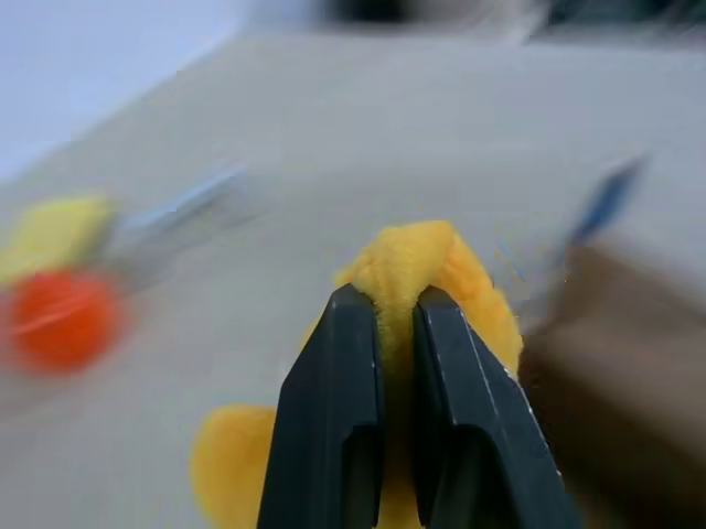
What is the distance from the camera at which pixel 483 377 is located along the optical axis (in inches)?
2.47

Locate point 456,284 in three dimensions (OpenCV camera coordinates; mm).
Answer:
(22, 4, 94)

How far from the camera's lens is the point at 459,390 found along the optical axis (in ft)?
0.20

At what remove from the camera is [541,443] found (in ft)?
0.19

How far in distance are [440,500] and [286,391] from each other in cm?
2.8

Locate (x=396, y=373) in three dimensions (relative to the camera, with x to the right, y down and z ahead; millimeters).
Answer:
(7, 18, 72)

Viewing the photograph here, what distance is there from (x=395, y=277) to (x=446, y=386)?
2.6 centimetres

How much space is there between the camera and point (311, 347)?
2.71 inches

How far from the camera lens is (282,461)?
5.7cm

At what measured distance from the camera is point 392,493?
0.236ft

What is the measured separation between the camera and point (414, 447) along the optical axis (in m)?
0.07

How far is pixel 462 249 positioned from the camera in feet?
0.34

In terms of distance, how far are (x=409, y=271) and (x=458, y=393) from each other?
0.03 m

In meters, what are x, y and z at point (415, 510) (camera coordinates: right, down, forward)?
(0.010, 0.041, 0.072)

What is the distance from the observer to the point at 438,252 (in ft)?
0.31
